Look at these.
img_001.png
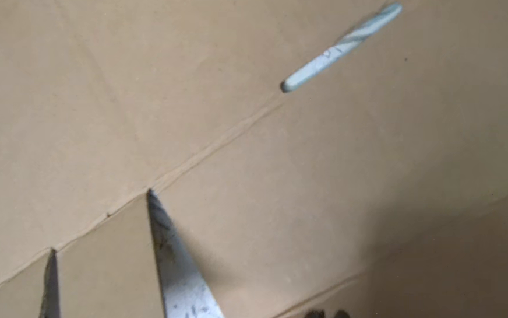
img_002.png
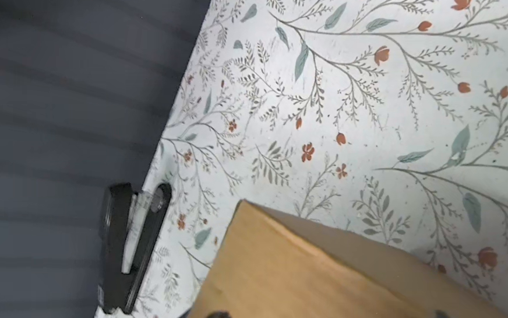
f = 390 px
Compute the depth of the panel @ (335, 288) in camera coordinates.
approximately 0.122 m
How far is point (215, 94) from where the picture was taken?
approximately 0.502 m
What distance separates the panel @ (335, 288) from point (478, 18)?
approximately 0.223 m
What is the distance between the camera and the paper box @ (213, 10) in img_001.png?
approximately 0.120 m
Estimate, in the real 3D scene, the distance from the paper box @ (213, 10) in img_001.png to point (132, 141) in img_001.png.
approximately 0.051 m
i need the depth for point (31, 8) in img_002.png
approximately 0.502 m
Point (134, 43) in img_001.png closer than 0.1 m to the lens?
no
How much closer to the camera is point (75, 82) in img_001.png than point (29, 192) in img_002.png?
0.424 m
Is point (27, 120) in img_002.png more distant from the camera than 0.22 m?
yes
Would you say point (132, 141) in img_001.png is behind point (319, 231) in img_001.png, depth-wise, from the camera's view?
yes
